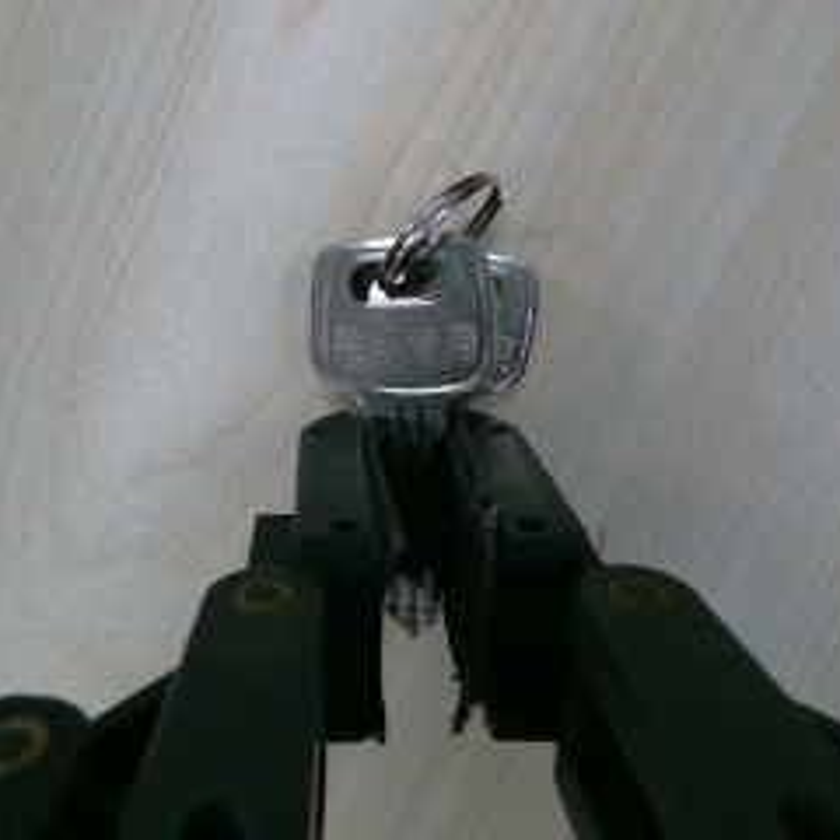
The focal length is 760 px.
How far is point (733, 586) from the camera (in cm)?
11.4
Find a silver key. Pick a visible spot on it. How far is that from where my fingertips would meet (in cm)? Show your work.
Where the fingertips would meet: at (408, 471), depth: about 11.4 cm
Silver key: at (400, 348), depth: about 9.5 cm
Forward = object depth - fingertip depth = 9.5 - 11.4 = -1.9 cm
Right of the fingertips: about -0.2 cm
Down from the fingertips: about -1.7 cm
Straight-line distance = sqrt(forward^2 + right^2 + down^2) = sqrt((-1.9)^2 + (-0.2)^2 + (-1.7)^2) = 2.6 cm
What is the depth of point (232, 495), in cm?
11.7
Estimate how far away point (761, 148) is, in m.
0.11
